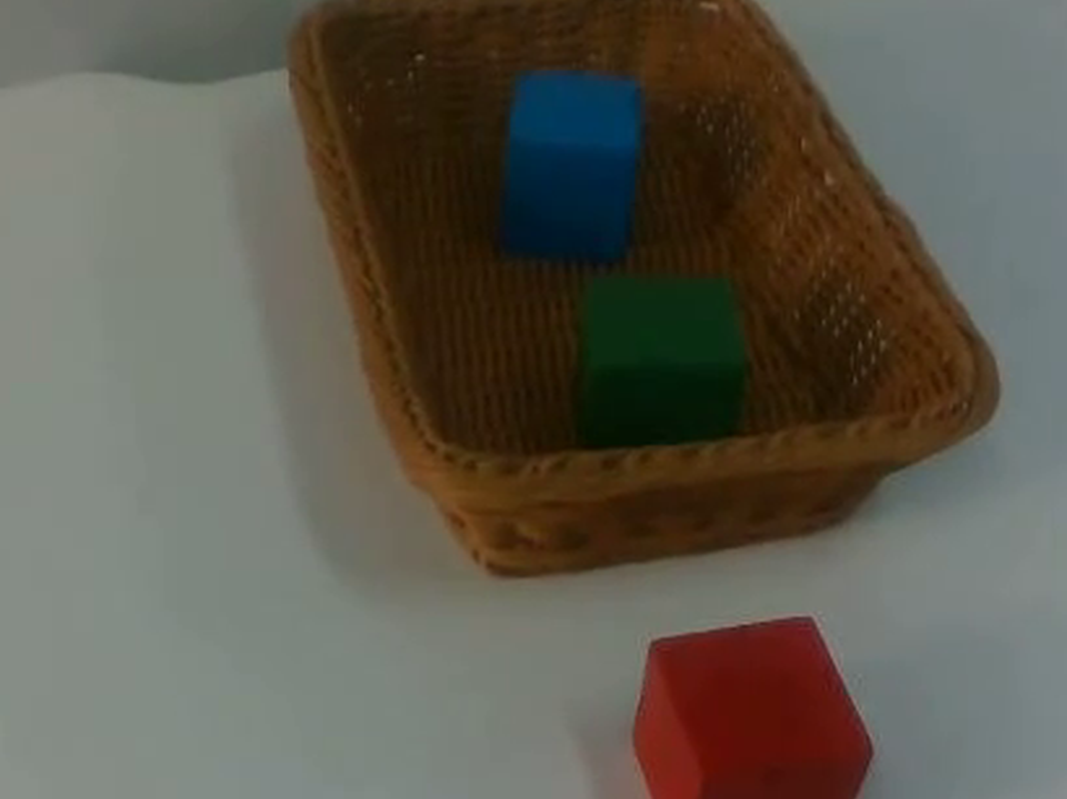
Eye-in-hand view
> If you subtract the horizontal image position of the red cube at 753,743 from that of the blue cube at 573,128, measured from the left edge, is the result positive?
[1] no
[2] yes
1
> Which half of the photo could you skip when looking for the red cube at 753,743, left or right?
[1] left
[2] right
1
> Suppose a fan blew on the basket at 873,376 from the side that faces away from the centre of the picture. Which way would it get pushed, left or right?
[1] right
[2] left
2
